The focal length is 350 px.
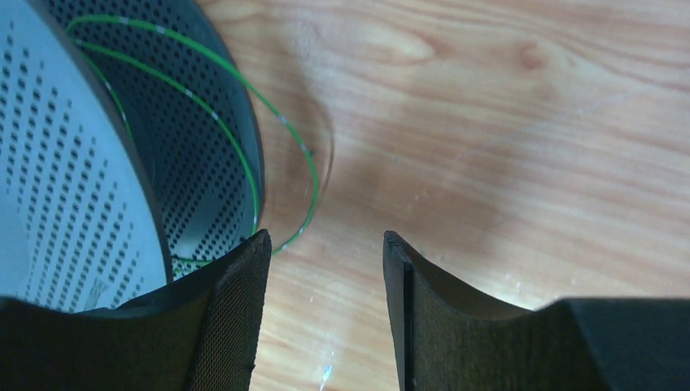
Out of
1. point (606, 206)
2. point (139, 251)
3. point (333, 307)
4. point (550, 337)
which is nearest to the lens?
point (550, 337)

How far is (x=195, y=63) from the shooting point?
14.5 centimetres

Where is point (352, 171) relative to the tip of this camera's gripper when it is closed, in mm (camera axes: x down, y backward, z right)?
(-29, -1, 11)

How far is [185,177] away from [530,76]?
15.4 cm

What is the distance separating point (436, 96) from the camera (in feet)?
0.420

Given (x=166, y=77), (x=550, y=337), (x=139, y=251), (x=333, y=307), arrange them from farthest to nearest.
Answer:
(x=333, y=307) → (x=166, y=77) → (x=139, y=251) → (x=550, y=337)

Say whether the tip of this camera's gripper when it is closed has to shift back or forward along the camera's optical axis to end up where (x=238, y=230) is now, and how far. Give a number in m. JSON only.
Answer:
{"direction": "forward", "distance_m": 0.027}

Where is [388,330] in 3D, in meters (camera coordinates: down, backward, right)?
(0.071, -0.182, 0.024)

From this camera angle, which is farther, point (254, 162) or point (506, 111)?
point (254, 162)

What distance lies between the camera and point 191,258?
0.194 metres

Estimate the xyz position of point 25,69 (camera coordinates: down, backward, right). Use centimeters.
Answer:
(-3.2, -9.1, -8.3)

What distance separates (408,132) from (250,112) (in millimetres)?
67

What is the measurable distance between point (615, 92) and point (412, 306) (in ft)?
0.316

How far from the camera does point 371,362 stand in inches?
7.69

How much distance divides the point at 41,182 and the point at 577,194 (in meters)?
0.181

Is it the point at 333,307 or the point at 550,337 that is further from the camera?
the point at 333,307

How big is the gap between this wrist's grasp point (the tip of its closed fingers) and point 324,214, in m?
0.017

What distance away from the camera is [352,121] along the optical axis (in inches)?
5.54

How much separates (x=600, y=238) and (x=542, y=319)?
12.1 centimetres

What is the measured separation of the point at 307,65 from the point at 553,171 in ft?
0.331

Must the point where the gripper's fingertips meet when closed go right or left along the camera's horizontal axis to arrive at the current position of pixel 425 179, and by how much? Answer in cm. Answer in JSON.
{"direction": "right", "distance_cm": 4.0}

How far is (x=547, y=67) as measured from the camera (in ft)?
0.377

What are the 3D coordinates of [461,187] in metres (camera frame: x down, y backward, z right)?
(-0.002, -0.140, 0.048)

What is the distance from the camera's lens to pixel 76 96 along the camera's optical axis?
0.087 meters

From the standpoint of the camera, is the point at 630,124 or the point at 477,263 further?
the point at 477,263

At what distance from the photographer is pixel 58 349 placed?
0.042 metres

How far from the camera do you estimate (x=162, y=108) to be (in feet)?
0.522
